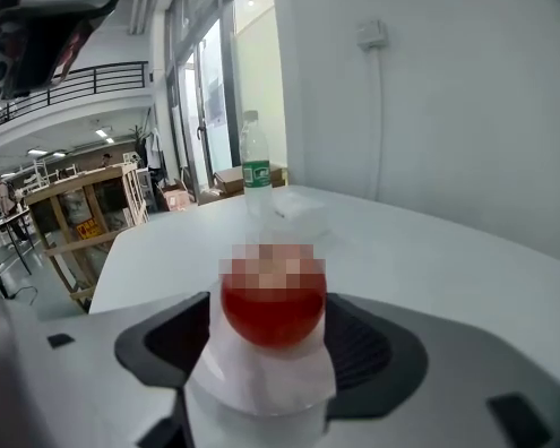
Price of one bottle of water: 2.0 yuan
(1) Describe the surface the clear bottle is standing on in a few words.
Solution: A smooth white tabletop
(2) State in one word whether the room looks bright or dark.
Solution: Bright
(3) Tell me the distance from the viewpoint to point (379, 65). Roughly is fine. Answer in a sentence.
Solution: In this image, the depth of point (379, 65) is roughly 33 centimetres.
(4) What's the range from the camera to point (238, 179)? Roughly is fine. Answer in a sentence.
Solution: The estimated depth of point (238, 179) from the camera is 61 centimetres.
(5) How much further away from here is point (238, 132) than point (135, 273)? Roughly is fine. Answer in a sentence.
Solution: From the viewpoint, point (238, 132) is farther than point (135, 273) by approximately 121 centimetres.
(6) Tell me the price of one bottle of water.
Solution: One bottle of water costs 2.0 yuan.
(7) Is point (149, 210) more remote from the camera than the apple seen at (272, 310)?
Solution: yes
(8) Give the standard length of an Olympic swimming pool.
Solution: 50 metres
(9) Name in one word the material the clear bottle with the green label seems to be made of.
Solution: Plastic
